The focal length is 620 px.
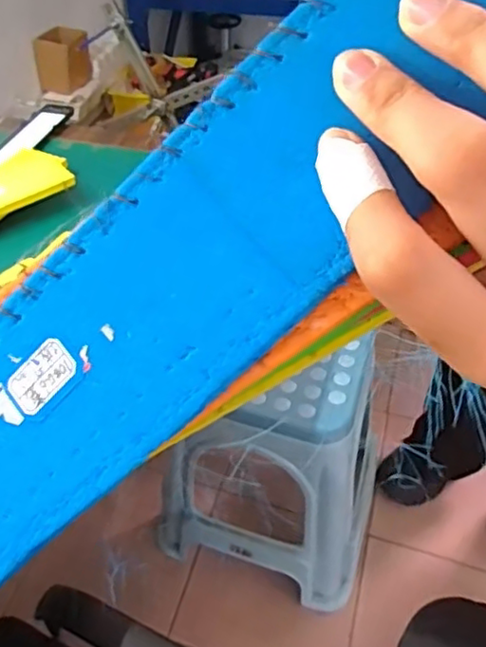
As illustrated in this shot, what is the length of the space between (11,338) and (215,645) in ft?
3.651

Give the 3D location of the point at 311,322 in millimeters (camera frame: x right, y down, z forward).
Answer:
(20, -1, 189)

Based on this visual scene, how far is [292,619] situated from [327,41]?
3.872 ft

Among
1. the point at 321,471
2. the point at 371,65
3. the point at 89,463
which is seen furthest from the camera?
the point at 321,471

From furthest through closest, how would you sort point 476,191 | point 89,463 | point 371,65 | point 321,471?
point 321,471, point 89,463, point 371,65, point 476,191

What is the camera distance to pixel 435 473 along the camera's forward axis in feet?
4.384

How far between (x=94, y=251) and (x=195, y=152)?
0.046m

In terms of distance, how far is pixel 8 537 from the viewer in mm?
196

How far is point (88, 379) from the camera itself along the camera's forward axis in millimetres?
193

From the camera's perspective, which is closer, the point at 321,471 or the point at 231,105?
the point at 231,105

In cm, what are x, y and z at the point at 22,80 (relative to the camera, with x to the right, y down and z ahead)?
(-53.9, -59.3, 142.5)

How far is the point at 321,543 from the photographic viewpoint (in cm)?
108.4

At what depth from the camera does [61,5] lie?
1.526 meters

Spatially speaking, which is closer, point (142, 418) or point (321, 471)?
point (142, 418)

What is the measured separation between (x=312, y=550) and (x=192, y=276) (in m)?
0.998

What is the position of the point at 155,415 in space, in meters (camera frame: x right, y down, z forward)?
(-0.027, 0.027, 0.186)

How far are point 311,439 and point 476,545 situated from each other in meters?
0.586

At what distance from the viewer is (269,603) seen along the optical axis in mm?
1197

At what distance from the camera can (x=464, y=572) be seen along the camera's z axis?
1.268 m

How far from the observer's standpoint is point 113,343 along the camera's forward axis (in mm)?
192

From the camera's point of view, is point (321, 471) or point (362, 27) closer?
point (362, 27)

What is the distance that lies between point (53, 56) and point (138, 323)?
4.854 feet

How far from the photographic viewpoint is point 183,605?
118.0 centimetres
